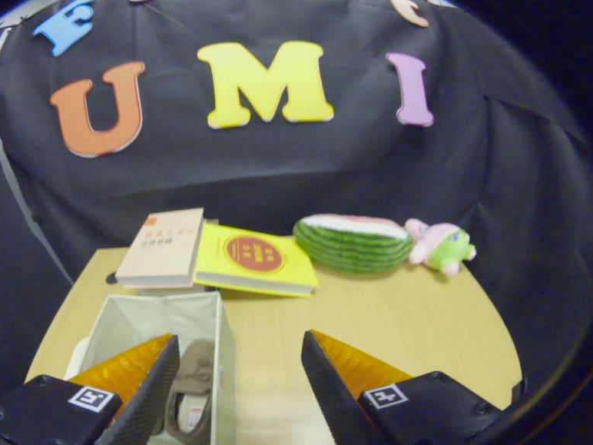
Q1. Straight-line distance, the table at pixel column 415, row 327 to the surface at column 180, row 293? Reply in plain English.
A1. 526 mm or so.

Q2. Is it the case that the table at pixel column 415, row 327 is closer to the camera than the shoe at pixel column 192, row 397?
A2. no

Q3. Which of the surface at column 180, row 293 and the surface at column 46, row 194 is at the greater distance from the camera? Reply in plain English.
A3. The surface at column 46, row 194, I'd say.

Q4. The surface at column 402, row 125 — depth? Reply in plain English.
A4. Maybe 725 mm.

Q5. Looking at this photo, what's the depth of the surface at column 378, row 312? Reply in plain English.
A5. The surface at column 378, row 312 sits about 513 mm away.

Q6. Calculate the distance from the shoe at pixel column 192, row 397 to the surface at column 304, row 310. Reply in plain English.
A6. Straight line: 310 mm.

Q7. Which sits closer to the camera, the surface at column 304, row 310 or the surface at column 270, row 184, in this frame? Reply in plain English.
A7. It's the surface at column 304, row 310.

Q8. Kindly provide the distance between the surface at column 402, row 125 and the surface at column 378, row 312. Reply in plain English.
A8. It's about 646 mm.

